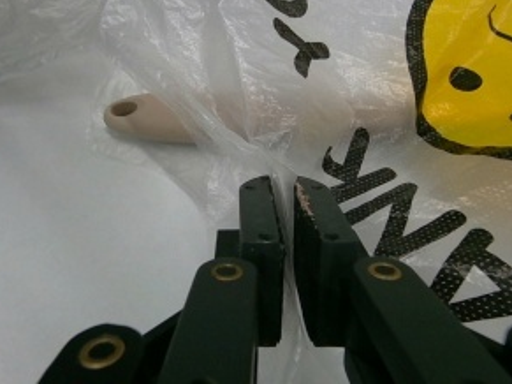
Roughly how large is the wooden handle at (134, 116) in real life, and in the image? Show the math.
True span ≈ 3.3 cm
Endpoints: (104, 113), (179, 121)
Span in pixels = sqrt((179 - 104)^2 + (121 - 113)^2) = 75 px
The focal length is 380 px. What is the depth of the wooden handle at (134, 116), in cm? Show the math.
Depth = focal length * true span / span in pixels = 380 * 3.3 / 75 = 16.7 cm
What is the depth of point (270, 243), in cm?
7.2
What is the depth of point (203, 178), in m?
0.152
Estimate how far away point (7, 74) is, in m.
0.200
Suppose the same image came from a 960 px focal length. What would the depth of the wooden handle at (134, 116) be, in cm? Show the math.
Depth = focal length * true span / span in pixels = 960 * 3.3 / 75 = 42.2 cm
